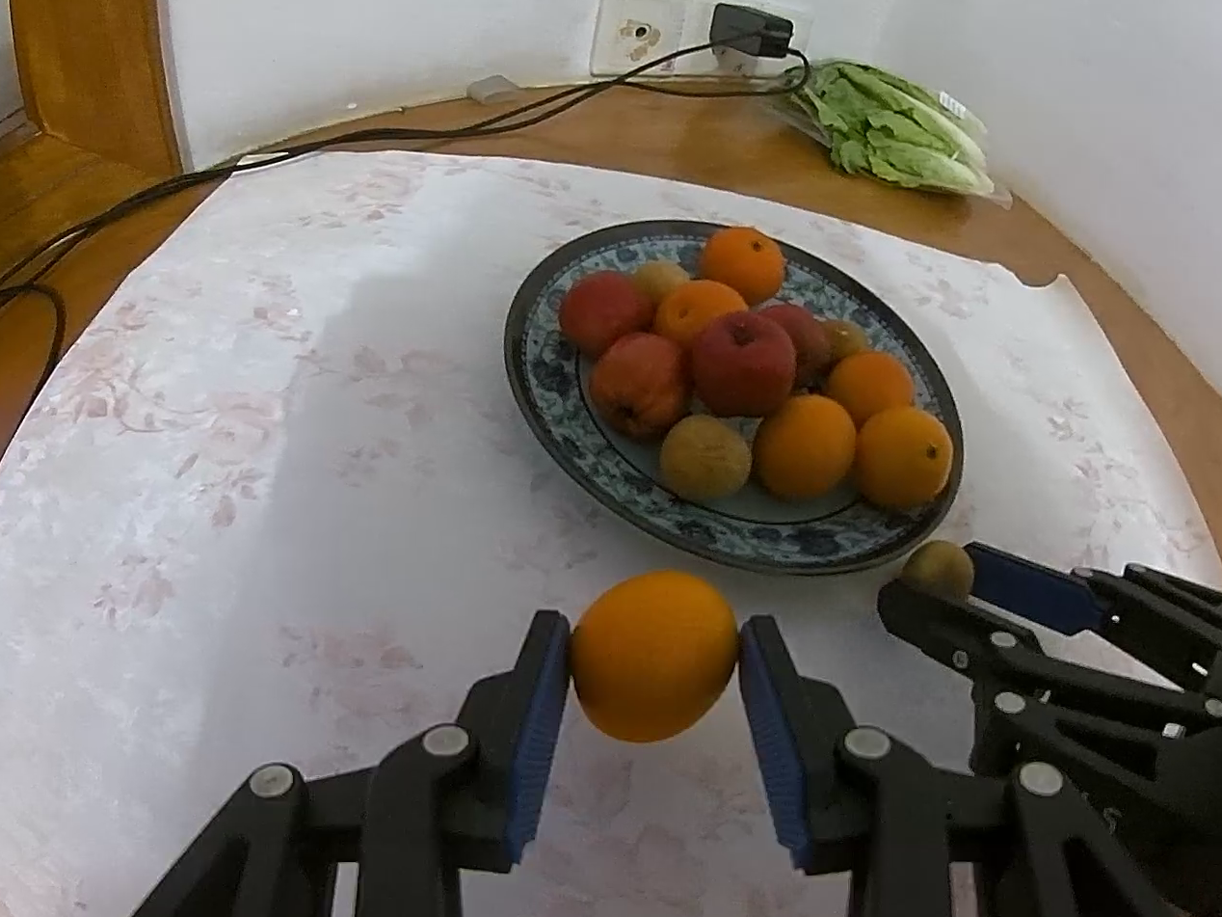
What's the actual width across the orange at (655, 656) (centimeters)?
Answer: Probably around 3.3 centimeters.
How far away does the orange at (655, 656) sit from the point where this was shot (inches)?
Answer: 4.2 inches from the camera.
